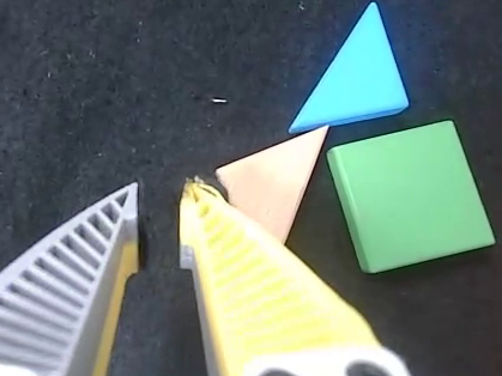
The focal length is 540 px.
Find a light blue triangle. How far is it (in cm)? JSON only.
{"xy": [352, 77], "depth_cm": 15.3}
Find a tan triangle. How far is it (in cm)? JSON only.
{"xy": [270, 187], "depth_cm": 14.7}
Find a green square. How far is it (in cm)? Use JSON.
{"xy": [407, 194], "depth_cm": 14.4}
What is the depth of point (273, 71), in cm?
16.2
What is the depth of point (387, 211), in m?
0.144
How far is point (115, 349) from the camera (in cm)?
14.4
